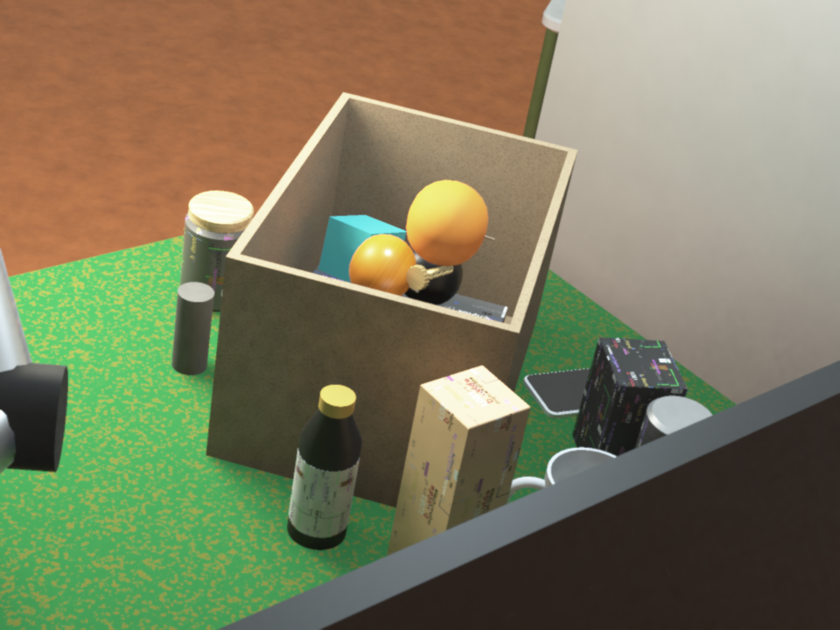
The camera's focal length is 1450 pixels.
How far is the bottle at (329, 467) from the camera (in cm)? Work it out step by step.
Actual span ≈ 5.3 cm
Edges: (295, 462), (356, 472)
Span in pixels = √((356 − 295)² + (472 − 462)²) = 62 px
Distance from the camera = focal length × actual span / span in pixels = 1450 × 5.3 / 62 = 124.0 cm
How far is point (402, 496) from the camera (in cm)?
122.9
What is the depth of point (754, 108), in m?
1.728
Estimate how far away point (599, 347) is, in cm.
141.4
